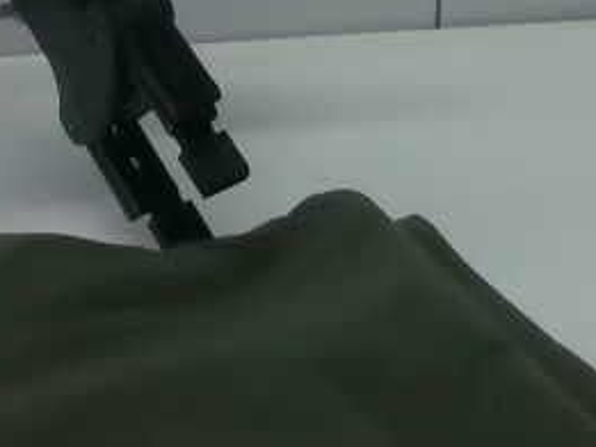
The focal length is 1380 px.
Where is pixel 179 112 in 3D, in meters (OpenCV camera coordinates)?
(-0.044, -0.041, 0.512)

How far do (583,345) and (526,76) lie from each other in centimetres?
30.4

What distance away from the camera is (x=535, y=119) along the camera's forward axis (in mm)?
703

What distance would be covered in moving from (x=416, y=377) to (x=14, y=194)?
0.781 feet

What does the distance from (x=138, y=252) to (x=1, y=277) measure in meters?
0.054

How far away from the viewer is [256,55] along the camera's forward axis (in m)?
0.805

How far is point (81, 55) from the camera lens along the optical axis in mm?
526

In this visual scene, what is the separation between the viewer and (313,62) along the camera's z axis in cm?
79.1

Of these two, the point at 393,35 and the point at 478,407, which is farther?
the point at 393,35

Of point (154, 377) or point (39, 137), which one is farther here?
point (39, 137)

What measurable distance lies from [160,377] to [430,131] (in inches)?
10.73

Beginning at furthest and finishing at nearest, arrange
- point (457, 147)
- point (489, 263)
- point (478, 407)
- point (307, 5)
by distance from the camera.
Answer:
point (307, 5), point (457, 147), point (489, 263), point (478, 407)

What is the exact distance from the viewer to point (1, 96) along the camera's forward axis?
0.738 meters

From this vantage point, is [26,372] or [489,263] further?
[489,263]

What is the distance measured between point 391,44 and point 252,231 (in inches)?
11.92

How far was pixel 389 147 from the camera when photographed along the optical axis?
0.671 metres

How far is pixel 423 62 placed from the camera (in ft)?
2.594

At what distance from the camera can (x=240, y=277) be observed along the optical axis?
0.523 m

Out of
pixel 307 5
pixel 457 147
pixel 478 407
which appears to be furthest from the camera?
pixel 307 5

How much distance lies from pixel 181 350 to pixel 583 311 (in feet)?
0.495

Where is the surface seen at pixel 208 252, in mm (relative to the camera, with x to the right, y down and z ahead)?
(-34, 11, 533)

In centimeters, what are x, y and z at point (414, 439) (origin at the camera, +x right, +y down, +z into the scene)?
(3.6, 6.6, 42.9)

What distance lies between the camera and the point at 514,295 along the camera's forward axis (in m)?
0.528
